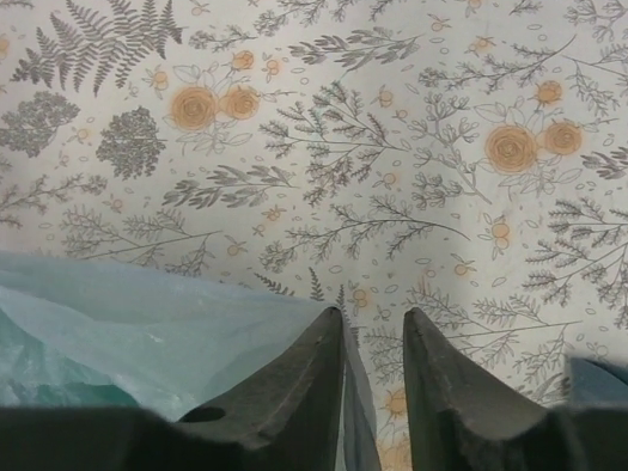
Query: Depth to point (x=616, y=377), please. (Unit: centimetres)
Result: 32.3 cm, roughly.
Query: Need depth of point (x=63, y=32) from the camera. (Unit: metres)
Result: Estimated at 0.489 m.
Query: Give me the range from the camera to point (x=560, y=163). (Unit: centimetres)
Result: It's roughly 37.8 cm from the lens.
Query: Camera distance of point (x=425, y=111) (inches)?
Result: It's about 16.1 in away.
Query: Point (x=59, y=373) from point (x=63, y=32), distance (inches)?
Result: roughly 13.7 in
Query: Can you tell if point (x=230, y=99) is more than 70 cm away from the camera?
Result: no
